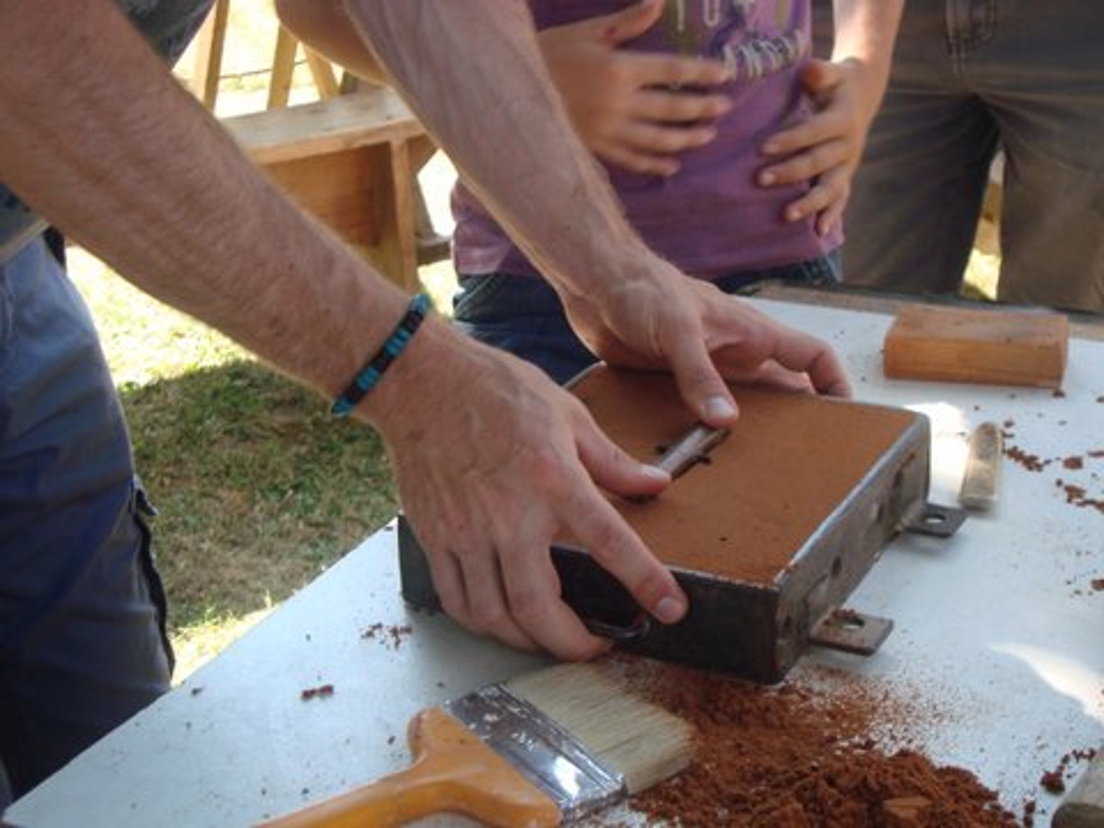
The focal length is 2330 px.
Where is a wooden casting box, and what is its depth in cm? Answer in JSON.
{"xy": [744, 518], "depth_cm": 119.4}
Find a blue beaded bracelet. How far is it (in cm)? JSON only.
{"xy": [382, 357], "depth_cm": 118.0}
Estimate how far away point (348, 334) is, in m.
1.176
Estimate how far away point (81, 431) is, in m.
1.382
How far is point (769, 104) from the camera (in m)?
1.468
